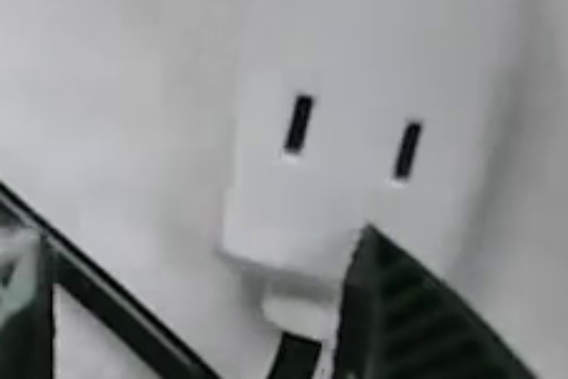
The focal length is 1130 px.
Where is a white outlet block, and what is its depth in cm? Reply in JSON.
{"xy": [385, 28], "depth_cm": 13.5}
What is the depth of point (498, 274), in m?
0.14
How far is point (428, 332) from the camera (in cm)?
10.9
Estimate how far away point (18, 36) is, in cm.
15.0
